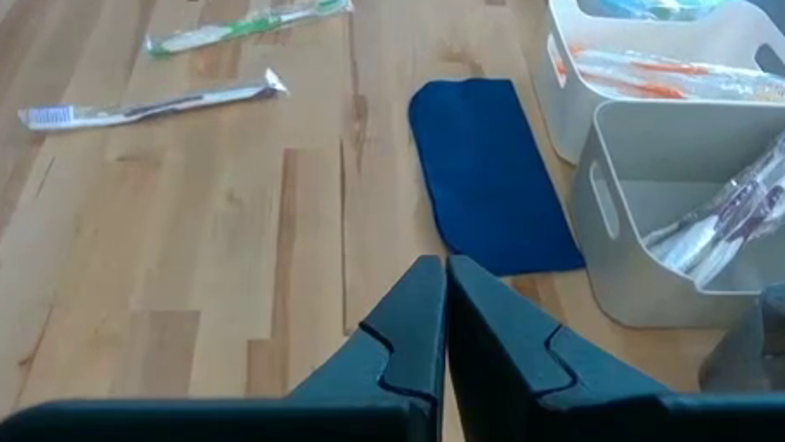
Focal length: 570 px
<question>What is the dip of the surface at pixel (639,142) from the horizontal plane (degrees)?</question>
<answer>86</answer>
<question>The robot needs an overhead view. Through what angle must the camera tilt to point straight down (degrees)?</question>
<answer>36</answer>
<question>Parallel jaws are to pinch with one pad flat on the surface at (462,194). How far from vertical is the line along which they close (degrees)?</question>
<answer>2</answer>
